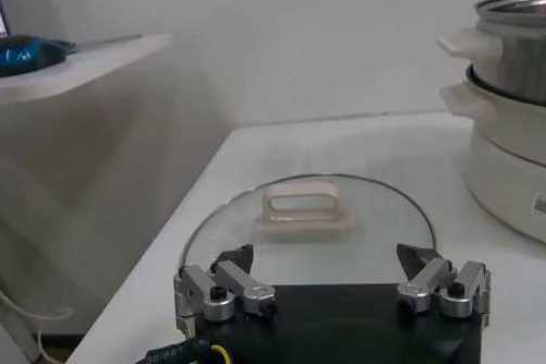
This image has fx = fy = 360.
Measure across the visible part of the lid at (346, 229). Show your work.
Real size ≈ 28.7 cm
Endpoints: (196, 229), (432, 229)
Size in the image = 432 − 196 = 236 px
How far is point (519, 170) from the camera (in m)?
0.351
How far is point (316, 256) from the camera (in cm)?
38.9
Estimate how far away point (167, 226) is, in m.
0.479
